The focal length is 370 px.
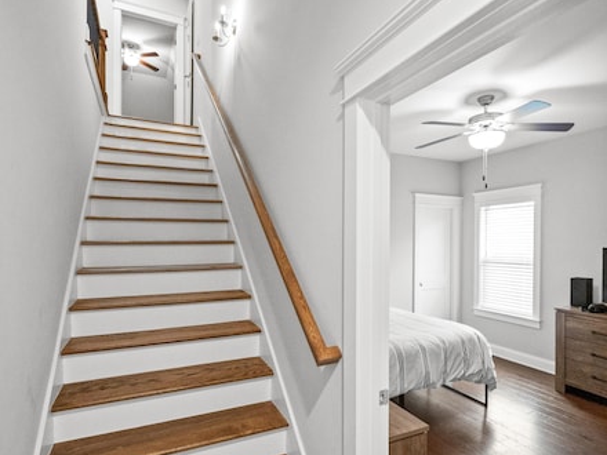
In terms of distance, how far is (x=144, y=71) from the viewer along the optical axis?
6.70 metres

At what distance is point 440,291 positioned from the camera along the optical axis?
5.41 m

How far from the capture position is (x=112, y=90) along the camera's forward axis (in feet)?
17.4

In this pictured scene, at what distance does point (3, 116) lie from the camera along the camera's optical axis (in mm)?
1263

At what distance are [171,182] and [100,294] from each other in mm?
1277

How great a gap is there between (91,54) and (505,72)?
3231 millimetres

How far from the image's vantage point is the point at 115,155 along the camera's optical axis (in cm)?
349

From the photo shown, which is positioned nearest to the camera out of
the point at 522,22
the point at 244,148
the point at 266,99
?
the point at 522,22

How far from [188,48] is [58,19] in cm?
384

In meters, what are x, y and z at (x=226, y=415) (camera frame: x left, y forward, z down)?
(0.38, 1.81, 0.95)

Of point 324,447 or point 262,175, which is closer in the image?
point 324,447

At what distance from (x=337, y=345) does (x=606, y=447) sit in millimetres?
2683

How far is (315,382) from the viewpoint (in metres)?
1.57

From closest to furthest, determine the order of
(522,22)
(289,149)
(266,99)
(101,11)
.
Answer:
(522,22) < (289,149) < (266,99) < (101,11)

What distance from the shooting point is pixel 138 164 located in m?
3.39

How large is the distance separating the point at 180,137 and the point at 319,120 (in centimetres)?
327

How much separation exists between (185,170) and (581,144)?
13.9 ft

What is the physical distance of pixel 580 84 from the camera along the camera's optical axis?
2.83m

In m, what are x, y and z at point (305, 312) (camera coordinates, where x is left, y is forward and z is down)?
(-0.01, 1.49, 0.35)

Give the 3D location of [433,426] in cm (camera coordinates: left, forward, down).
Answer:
(-108, 290, 165)

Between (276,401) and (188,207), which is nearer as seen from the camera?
(276,401)

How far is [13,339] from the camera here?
1.23 meters
